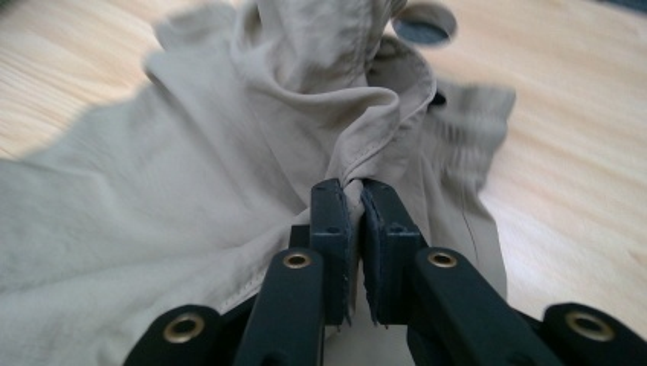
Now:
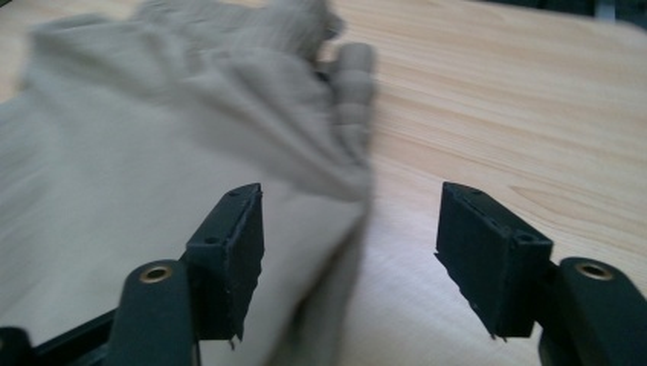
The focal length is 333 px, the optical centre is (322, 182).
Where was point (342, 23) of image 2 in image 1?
[455, 24]
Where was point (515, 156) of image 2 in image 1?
[639, 218]
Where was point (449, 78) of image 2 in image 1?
[573, 112]
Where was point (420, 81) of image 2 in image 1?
[541, 113]
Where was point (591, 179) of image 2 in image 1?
out of view
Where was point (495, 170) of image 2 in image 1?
[616, 232]
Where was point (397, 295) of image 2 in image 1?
hidden
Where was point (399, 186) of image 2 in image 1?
[517, 239]
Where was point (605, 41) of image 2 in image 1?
out of view
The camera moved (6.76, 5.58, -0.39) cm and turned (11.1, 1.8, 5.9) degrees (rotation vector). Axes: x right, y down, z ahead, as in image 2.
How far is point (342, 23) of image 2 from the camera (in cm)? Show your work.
Match in image 1: (455, 24)
Lens distortion: small
Without the rotation = (455, 24) rotated by (-11.1, -1.8, -5.9) degrees = (422, 87)
Parallax in x = 422 - 342 = 80 px
Pixels from centre = 422 - 322 = 100 px
Depth = (focal length * move right - pixels from centre * move ahead) / parallax = (333 * 6.76 - 100 * (-0.39)) / 80 = (2251.08 - (-39)) / 80 = 2290.08 / 80 = 28.6 cm
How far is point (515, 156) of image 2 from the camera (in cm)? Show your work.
Match in image 1: (639, 218)
Lens distortion: small
Without the rotation = (639, 218) rotated by (-11.1, -1.8, -5.9) degrees = (634, 250)
Parallax in x = 634 - 515 = 119 px
Pixels from centre = 634 - 322 = 312 px
Depth = (focal length * move right - pixels from centre * move ahead) / parallax = (333 * 6.76 - 312 * (-0.39)) / 119 = (2251.08 - (-121.68)) / 119 = 2372.76 / 119 = 19.9 cm
